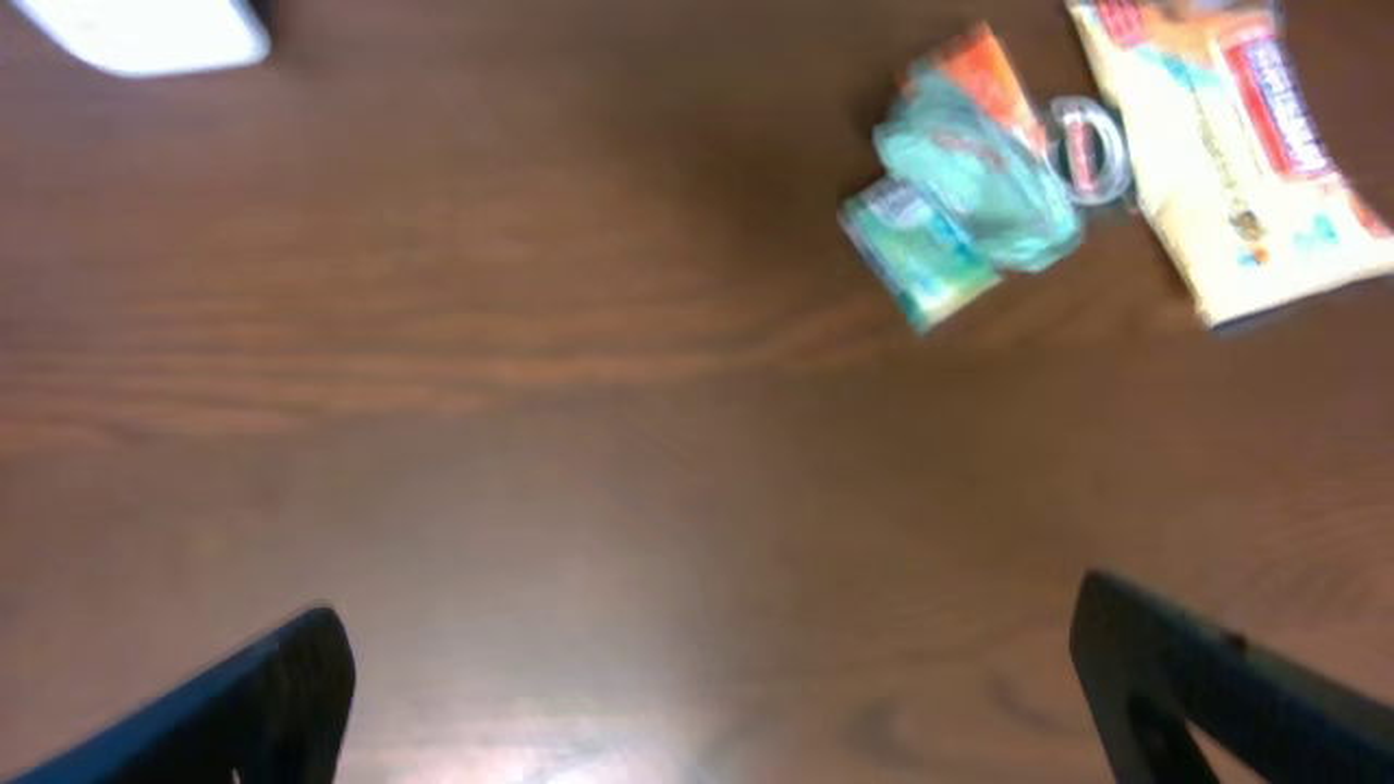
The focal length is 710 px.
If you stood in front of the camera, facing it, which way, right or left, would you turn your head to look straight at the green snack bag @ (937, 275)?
left
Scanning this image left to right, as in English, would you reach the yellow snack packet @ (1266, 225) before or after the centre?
after
